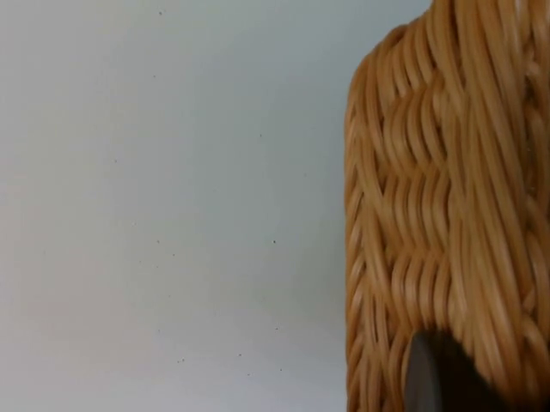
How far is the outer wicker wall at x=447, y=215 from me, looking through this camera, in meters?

Approximately 0.125 m.

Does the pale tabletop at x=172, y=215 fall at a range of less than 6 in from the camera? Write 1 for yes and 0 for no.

0

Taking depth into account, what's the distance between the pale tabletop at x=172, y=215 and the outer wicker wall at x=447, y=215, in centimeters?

Approximately 18.1 cm.

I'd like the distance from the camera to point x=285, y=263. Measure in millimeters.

The depth is 314 mm.

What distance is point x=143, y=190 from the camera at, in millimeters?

The camera is 271 mm from point x=143, y=190.

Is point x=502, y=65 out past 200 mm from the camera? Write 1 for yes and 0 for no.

0

